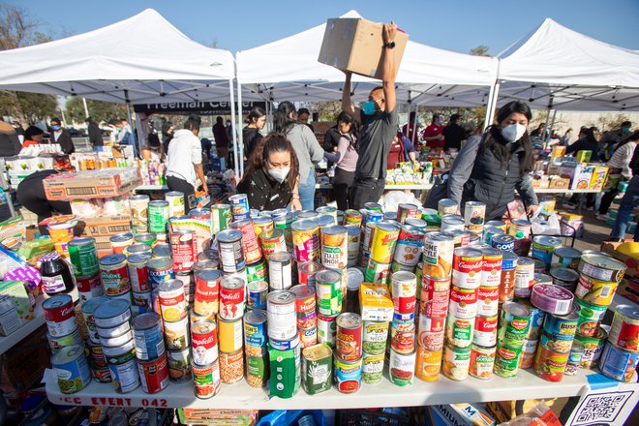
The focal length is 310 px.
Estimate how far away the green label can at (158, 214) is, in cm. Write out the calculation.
Edge pixels: (158, 200), (158, 233)
Real size ≈ 20.3 cm
Size in pixels = 233 - 200 = 33 px
Distance from the camera = focal length * real size / size in pixels = 310 * 20.3 / 33 = 190.7 cm
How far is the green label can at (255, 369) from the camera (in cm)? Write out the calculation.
Edge pixels: (257, 356), (257, 388)
Real size ≈ 13.0 cm
Size in pixels = 388 - 356 = 32 px
Distance from the camera = focal length * real size / size in pixels = 310 * 13.0 / 32 = 125.9 cm
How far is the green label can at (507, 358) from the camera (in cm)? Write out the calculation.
Edge pixels: (509, 346), (504, 377)
Real size ≈ 13.9 cm
Size in pixels = sqrt((509 - 504)^2 + (377 - 346)^2) = 31 px
Distance from the camera = focal length * real size / size in pixels = 310 * 13.9 / 31 = 139.0 cm
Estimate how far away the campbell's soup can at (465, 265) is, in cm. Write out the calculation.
Edge pixels: (467, 246), (467, 289)
Real size ≈ 16.9 cm
Size in pixels = 289 - 246 = 43 px
Distance from the camera = focal length * real size / size in pixels = 310 * 16.9 / 43 = 121.8 cm
